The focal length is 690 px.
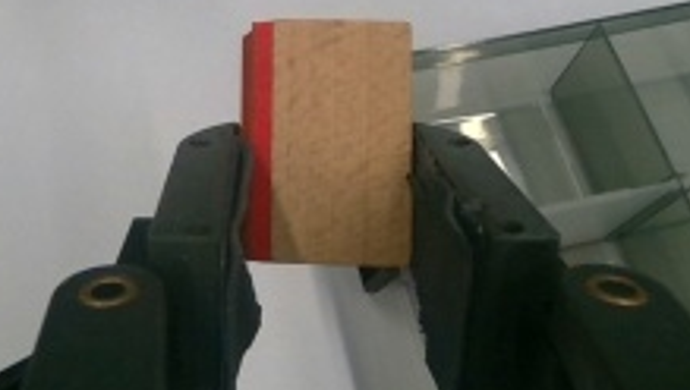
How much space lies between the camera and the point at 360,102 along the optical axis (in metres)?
0.08

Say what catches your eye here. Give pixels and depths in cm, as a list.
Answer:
- small wooden block (332, 139): 8.3 cm

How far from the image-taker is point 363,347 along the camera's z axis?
194 millimetres

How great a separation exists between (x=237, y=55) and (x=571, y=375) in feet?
0.58

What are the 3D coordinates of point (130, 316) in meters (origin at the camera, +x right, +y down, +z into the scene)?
(-0.020, 0.011, 0.063)

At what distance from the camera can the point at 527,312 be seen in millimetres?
76

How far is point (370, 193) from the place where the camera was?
0.08 metres

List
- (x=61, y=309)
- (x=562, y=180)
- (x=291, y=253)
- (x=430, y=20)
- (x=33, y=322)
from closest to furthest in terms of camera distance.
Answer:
(x=61, y=309) → (x=291, y=253) → (x=33, y=322) → (x=562, y=180) → (x=430, y=20)

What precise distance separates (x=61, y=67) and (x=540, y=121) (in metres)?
0.15

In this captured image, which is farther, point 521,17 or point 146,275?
point 521,17

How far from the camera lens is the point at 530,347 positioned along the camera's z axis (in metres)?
0.08

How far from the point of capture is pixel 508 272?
2.89 inches

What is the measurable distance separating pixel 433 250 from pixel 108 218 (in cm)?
14.1

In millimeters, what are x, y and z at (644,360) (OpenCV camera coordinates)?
(25, 14, 62)

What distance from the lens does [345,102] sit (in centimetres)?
8.3

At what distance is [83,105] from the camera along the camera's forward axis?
0.693 feet

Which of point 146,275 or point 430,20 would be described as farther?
point 430,20

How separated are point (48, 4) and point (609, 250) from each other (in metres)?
0.20
